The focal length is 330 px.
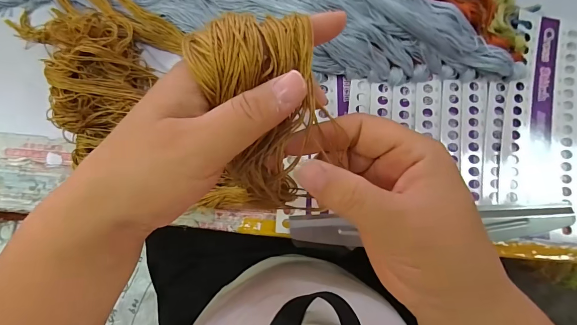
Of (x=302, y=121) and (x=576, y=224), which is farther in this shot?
(x=576, y=224)

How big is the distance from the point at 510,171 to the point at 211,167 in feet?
1.19

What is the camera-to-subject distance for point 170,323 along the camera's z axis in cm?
48.3

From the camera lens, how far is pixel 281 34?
157 mm

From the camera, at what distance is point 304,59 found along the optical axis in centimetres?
16.2

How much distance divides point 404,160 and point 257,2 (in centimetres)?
25.8

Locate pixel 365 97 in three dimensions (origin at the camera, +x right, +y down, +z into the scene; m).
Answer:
(0.084, -0.073, 0.378)

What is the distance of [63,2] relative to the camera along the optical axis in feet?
1.11

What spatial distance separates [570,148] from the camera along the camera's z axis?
390mm

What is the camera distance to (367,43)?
13.68 inches

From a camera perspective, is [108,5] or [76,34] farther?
[108,5]

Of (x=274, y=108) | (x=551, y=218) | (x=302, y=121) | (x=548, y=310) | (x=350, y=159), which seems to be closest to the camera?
(x=274, y=108)

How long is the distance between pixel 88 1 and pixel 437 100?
404mm

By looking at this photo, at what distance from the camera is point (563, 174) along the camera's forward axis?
1.283 ft

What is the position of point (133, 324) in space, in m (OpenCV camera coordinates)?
(-0.426, 0.440, 0.891)

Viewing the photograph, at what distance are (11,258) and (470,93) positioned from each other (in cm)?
43.0

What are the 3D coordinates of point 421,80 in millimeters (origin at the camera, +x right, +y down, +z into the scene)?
(145, -91, 382)

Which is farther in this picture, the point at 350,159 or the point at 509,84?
the point at 509,84

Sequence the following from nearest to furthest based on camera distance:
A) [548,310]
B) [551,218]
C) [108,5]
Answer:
1. [108,5]
2. [551,218]
3. [548,310]

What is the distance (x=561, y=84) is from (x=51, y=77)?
537 millimetres

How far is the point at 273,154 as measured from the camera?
0.588 ft

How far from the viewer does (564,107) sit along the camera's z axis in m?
0.39

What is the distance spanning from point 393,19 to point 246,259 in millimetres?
318
